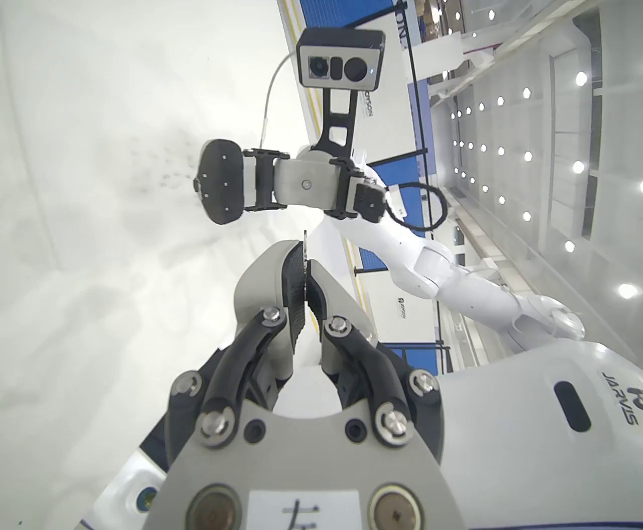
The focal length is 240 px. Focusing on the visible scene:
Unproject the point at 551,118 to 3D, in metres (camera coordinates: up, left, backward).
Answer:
(2.493, -4.067, -3.723)

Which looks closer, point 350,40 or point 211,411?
point 211,411

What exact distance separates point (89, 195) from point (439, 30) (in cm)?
678.1

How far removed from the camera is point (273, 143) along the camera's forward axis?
0.482 metres

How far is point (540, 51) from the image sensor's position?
3.468 metres

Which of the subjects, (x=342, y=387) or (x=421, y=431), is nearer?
(x=421, y=431)

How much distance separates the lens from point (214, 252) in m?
0.315

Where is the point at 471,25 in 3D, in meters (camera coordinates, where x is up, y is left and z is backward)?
(4.572, -3.032, -4.139)

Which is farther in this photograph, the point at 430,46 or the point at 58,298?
the point at 430,46

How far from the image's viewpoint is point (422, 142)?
2.612 m

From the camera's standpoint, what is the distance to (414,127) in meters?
2.608

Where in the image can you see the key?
(305,240)

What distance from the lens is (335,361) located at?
0.089m

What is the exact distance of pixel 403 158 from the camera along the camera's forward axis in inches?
107.22

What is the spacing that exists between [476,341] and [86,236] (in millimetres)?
5384

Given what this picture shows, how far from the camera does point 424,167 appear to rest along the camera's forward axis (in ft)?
8.881

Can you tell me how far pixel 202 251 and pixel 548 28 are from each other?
604.7 centimetres

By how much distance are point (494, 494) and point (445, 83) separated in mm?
6807
